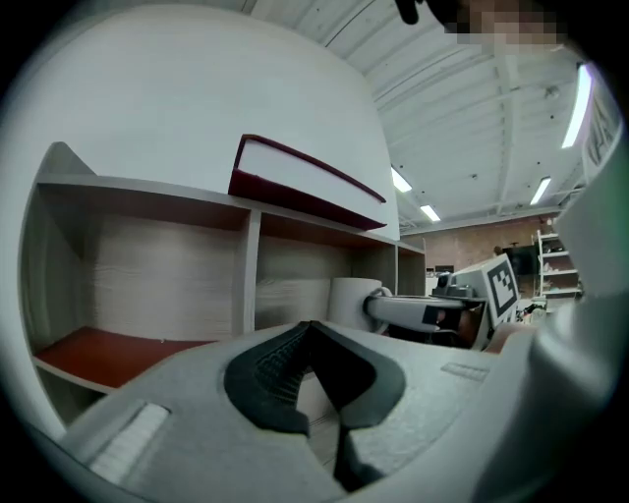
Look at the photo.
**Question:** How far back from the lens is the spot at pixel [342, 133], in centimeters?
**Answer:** roughly 47.2 centimeters

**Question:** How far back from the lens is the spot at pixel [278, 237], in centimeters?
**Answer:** roughly 29.6 centimeters

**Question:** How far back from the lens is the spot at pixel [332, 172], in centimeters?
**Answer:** roughly 16.7 centimeters

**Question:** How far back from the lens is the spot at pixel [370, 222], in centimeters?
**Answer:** roughly 21.4 centimeters

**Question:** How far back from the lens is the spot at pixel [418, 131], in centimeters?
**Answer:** roughly 137.7 centimeters

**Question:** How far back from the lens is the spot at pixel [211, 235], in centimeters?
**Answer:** roughly 23.1 centimeters

